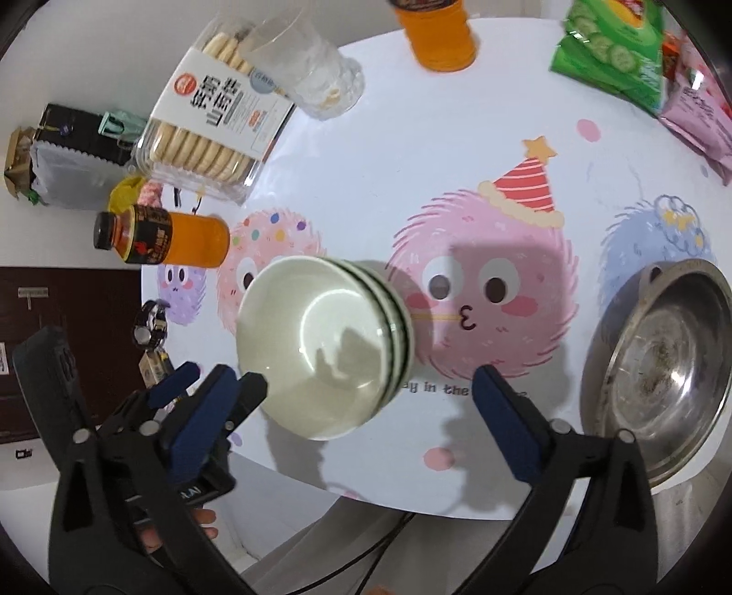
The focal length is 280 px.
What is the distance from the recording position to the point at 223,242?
1.048 ft

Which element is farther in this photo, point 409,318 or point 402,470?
point 402,470

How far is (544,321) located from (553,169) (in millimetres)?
125

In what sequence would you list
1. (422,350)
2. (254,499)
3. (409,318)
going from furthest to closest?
(254,499)
(422,350)
(409,318)

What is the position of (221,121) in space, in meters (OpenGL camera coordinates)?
(-0.142, 0.178, -0.238)

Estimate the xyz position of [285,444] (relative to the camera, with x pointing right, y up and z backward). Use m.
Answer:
(-0.082, -0.187, -0.294)

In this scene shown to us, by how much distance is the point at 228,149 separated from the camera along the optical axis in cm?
26.7

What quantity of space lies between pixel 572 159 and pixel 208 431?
0.294 m

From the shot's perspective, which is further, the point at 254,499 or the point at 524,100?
the point at 254,499

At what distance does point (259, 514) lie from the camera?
134.3cm

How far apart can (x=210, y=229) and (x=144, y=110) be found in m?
1.276

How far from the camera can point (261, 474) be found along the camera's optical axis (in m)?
1.282

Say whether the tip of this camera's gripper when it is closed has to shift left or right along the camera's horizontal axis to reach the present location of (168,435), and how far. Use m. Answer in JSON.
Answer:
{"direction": "left", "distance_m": 0.054}

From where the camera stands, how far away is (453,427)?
0.698ft

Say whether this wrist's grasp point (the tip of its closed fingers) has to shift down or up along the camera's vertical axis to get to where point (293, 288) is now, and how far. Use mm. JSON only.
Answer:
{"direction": "up", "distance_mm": 37}

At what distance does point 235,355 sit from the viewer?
0.325 metres

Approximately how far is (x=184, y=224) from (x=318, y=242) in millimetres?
157

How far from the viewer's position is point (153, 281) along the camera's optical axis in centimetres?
43.1

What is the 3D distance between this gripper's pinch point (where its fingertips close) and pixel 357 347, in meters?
0.079

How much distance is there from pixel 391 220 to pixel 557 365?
188mm

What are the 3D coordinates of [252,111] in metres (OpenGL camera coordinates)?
(-0.113, 0.197, -0.255)

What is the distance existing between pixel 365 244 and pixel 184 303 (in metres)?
0.306

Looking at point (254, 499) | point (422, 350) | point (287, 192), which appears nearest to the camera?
point (422, 350)

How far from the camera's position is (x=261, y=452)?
1.032 feet

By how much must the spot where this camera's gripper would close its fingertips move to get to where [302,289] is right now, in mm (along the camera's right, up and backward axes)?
(-39, 35, -77)

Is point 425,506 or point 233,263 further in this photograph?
point 233,263

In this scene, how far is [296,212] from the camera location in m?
0.281
